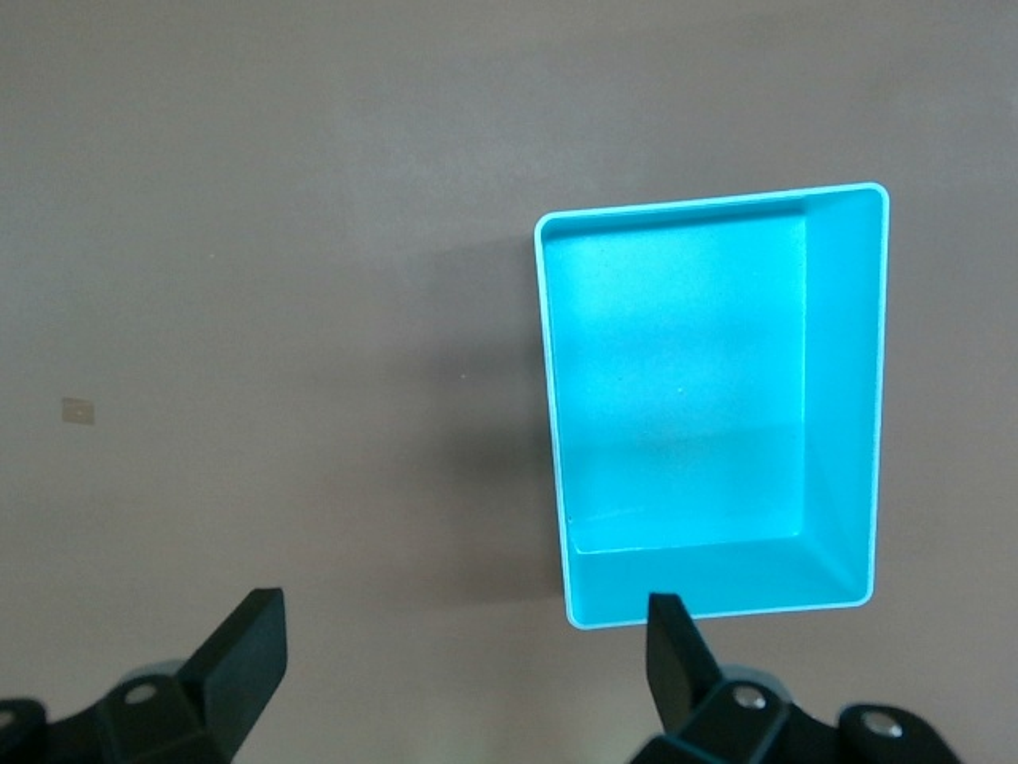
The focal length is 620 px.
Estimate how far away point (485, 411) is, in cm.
55.2
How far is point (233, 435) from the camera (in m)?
0.56
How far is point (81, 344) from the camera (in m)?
0.54
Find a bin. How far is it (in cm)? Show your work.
Location: (843, 400)
Endpoints: (551, 422), (882, 393)
Apparent span = √((882 − 551)² + (422 − 393)²) = 332 px
Real span ≈ 25.9 cm
Depth = focal length × real span / apparent span = 620 × 25.9 / 332 = 48.4 cm
